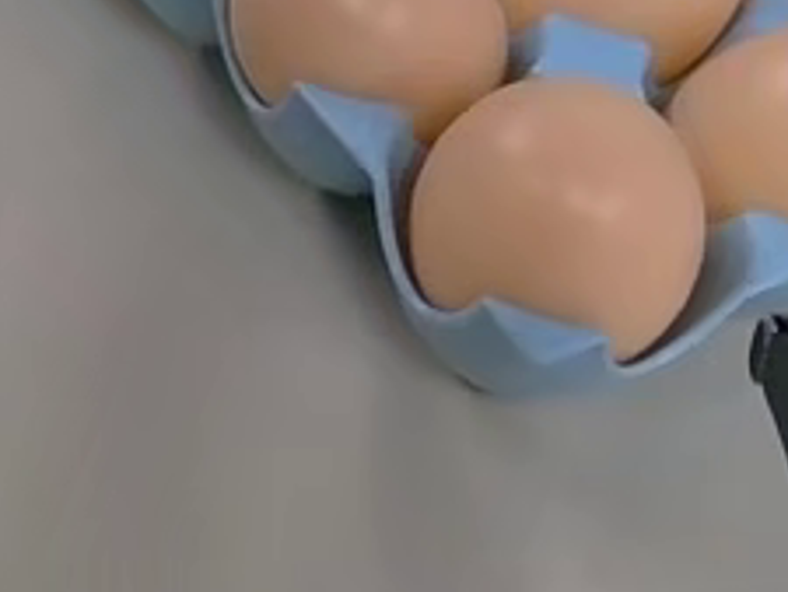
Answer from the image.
To move the tan egg @ (562, 208) to the centre of the picture, should it be slid left or right? Left
Suppose the image is cut in two down the middle and only the right piece is saved. Is the tan egg @ (562, 208) in the saved piece? Yes
